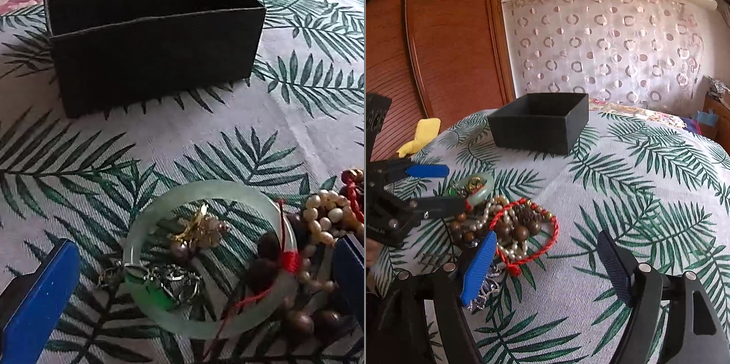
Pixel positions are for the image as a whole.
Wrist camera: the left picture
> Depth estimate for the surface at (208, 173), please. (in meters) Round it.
0.17 m.
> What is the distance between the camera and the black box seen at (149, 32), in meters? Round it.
The black box seen at (149, 32) sits about 0.16 m away.
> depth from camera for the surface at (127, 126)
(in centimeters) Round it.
The depth is 19 cm.
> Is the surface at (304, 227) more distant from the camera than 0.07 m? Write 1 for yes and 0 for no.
1
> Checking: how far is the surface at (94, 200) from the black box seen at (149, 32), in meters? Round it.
About 0.09 m apart.
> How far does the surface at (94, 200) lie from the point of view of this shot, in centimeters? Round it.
The depth is 16 cm.
